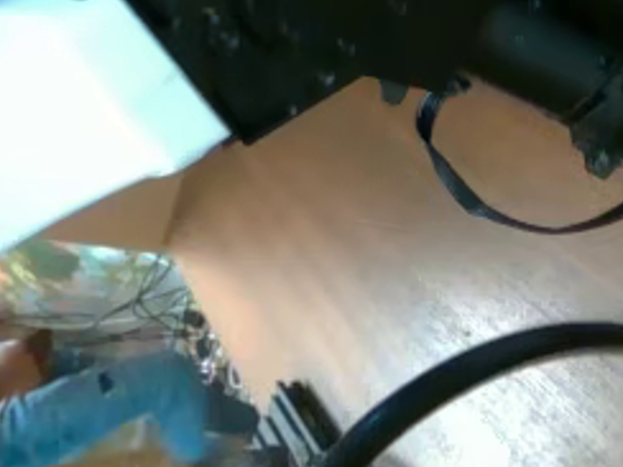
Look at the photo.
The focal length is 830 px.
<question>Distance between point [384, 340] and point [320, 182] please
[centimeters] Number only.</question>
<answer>15.8</answer>
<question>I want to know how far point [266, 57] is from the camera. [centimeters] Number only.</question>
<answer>17.1</answer>
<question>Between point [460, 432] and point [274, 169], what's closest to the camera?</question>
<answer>point [460, 432]</answer>
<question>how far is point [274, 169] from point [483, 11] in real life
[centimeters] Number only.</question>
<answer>58.0</answer>
